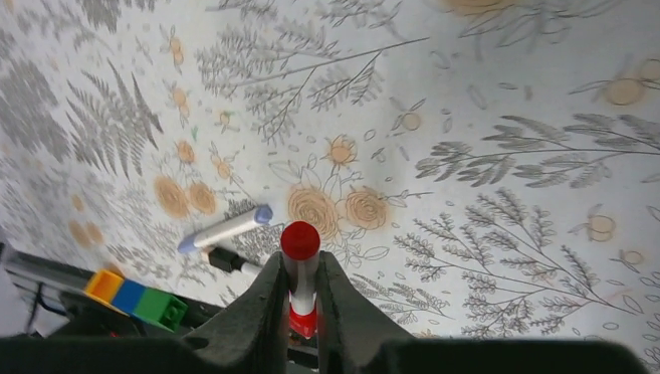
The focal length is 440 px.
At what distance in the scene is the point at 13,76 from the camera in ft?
1.380

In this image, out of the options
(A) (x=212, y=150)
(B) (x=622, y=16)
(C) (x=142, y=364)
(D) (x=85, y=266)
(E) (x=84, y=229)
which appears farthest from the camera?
(D) (x=85, y=266)

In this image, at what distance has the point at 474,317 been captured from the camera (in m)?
0.259

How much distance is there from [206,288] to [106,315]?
0.747 ft

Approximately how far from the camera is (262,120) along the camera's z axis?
278 mm

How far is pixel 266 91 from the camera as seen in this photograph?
26.7cm

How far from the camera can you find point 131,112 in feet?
1.129

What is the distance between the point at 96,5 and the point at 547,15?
0.296 metres

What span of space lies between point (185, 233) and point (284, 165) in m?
0.149

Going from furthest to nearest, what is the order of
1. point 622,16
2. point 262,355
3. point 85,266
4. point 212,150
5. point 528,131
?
1. point 85,266
2. point 212,150
3. point 528,131
4. point 622,16
5. point 262,355

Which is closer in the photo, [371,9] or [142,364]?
[142,364]

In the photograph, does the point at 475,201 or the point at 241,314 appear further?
the point at 475,201

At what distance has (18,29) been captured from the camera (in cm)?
37.9

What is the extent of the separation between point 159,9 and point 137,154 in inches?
5.23

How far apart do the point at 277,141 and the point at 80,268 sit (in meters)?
0.418

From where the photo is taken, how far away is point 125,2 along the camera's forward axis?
296mm

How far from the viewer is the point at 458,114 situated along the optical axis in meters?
0.214

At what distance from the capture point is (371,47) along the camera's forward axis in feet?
0.727

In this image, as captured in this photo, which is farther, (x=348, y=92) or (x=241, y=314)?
(x=348, y=92)

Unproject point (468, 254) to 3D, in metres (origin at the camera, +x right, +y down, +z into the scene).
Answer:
(0.077, 0.038, 0.244)

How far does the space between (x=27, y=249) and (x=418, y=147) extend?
25.49 inches

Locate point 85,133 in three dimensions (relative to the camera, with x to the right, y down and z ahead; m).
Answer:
(-0.228, -0.050, 0.395)

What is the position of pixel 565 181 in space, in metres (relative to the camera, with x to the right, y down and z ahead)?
(0.106, -0.002, 0.202)
